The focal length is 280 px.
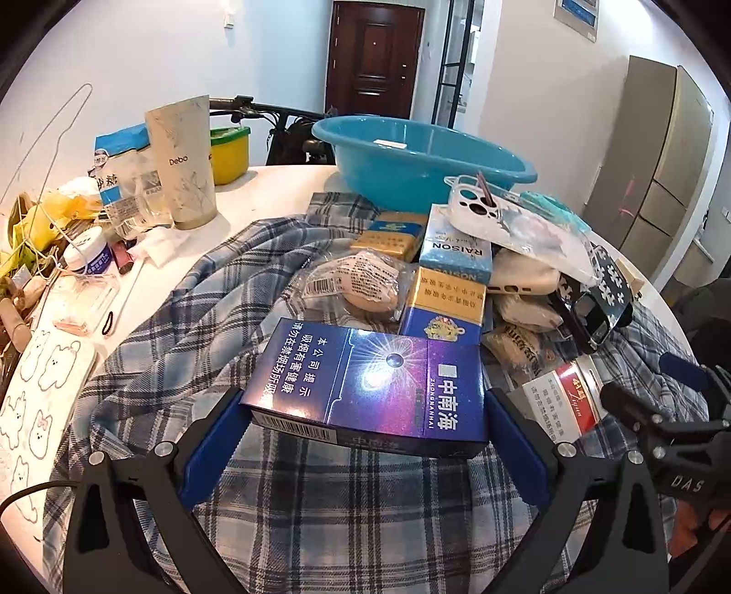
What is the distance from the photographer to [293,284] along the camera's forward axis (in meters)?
0.222

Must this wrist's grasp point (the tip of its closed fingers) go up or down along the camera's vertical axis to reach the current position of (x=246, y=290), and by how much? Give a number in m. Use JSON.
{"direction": "up", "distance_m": 0.048}

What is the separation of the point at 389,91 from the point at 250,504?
414.7cm

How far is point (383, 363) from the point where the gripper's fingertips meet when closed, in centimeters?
2.4

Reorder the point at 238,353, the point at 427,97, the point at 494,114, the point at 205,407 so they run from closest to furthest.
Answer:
the point at 205,407, the point at 238,353, the point at 494,114, the point at 427,97

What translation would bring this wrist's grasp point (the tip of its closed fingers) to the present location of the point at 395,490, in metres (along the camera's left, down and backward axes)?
(-0.017, 0.065, -0.001)

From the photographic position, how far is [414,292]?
18.5cm

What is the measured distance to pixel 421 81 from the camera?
2551 millimetres

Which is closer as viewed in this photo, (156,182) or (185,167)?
(185,167)

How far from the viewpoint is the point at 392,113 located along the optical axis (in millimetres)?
3162

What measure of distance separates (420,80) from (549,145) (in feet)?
8.126

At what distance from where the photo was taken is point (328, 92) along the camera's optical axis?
2.942 metres

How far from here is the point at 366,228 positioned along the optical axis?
31.0 centimetres

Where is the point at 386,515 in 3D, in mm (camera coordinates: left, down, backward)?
(-12, 111, -121)

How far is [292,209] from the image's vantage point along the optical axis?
339 mm

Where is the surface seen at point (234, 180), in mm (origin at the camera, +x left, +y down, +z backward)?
(224, -221, -410)

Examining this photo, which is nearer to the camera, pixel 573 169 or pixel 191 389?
pixel 191 389

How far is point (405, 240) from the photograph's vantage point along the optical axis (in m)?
0.238

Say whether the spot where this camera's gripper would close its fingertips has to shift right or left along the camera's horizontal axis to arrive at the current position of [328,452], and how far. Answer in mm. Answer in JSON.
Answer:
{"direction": "left", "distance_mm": 21}

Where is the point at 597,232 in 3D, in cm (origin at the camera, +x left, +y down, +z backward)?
(-147.1, -48.1, -127.4)

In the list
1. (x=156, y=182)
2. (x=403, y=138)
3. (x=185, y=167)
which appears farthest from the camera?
(x=403, y=138)

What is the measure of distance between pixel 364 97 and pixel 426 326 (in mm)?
4023

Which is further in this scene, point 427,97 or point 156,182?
point 427,97

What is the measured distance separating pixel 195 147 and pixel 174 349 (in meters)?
0.228

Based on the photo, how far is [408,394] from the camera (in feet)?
0.332

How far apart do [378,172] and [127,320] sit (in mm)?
304

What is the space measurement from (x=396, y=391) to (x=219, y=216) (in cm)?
33.6
